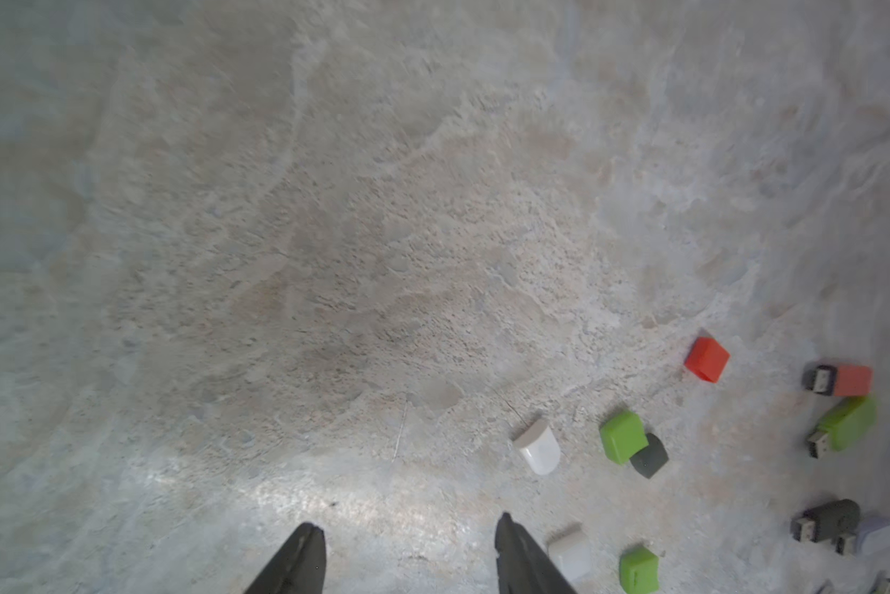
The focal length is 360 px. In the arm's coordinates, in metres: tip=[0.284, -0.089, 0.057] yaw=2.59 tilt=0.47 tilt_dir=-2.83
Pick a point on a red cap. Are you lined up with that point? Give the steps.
Red cap: pixel (708, 359)
Where the gripper would land: (377, 460)
Gap right in the picture ≈ 0.161 m
Gap up in the picture ≈ 0.029 m
Picture right, in the arm's axes = (cos(yaw), sin(yaw)) = (cos(2.59), sin(2.59)) = (-0.852, 0.524)
Picture up, in the arm's axes = (-sin(yaw), cos(yaw)) = (-0.524, -0.852)
Move = gap right × picture right + gap up × picture up = 0.161 × (-0.852, 0.524) + 0.029 × (-0.524, -0.852) = (-0.152, 0.060) m
Target = tip + move = (0.284, -0.089) + (-0.152, 0.060) = (0.132, -0.029) m
Length of the move = √((-0.152)² + 0.060²) = 0.163 m
Lined up (within 0.02 m)? 0.163 ≥ 0.02, so no
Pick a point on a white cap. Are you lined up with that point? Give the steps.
White cap: pixel (572, 557)
Where the gripper would land: (377, 460)
Gap right in the picture ≈ 0.094 m
Gap up in the picture ≈ -0.059 m
Picture right, in the arm's axes = (cos(yaw), sin(yaw)) = (cos(2.59), sin(2.59)) = (-0.852, 0.524)
Picture up, in the arm's axes = (-sin(yaw), cos(yaw)) = (-0.524, -0.852)
Move = gap right × picture right + gap up × picture up = 0.094 × (-0.852, 0.524) + (-0.059) × (-0.524, -0.852) = (-0.049, 0.100) m
Target = tip + move = (0.284, -0.089) + (-0.049, 0.100) = (0.235, 0.011) m
Length of the move = √((-0.049)² + 0.100²) = 0.111 m
Lined up (within 0.02 m)? 0.111 ≥ 0.02, so no
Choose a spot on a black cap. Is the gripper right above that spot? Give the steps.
Black cap: pixel (648, 454)
Where the gripper would land: (377, 460)
Gap right in the picture ≈ 0.130 m
Gap up in the picture ≈ -0.014 m
Picture right, in the arm's axes = (cos(yaw), sin(yaw)) = (cos(2.59), sin(2.59)) = (-0.852, 0.524)
Picture up, in the arm's axes = (-sin(yaw), cos(yaw)) = (-0.524, -0.852)
Move = gap right × picture right + gap up × picture up = 0.130 × (-0.852, 0.524) + (-0.014) × (-0.524, -0.852) = (-0.103, 0.080) m
Target = tip + move = (0.284, -0.089) + (-0.103, 0.080) = (0.181, -0.009) m
Length of the move = √((-0.103)² + 0.080²) = 0.130 m
Lined up (within 0.02 m)? 0.130 ≥ 0.02, so no
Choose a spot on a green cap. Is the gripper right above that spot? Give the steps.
Green cap: pixel (639, 572)
Where the gripper would land: (377, 460)
Gap right in the picture ≈ 0.131 m
Gap up in the picture ≈ -0.071 m
Picture right, in the arm's axes = (cos(yaw), sin(yaw)) = (cos(2.59), sin(2.59)) = (-0.852, 0.524)
Picture up, in the arm's axes = (-sin(yaw), cos(yaw)) = (-0.524, -0.852)
Move = gap right × picture right + gap up × picture up = 0.131 × (-0.852, 0.524) + (-0.071) × (-0.524, -0.852) = (-0.074, 0.129) m
Target = tip + move = (0.284, -0.089) + (-0.074, 0.129) = (0.210, 0.040) m
Length of the move = √((-0.074)² + 0.129²) = 0.149 m
Lined up (within 0.02 m)? 0.149 ≥ 0.02, so no
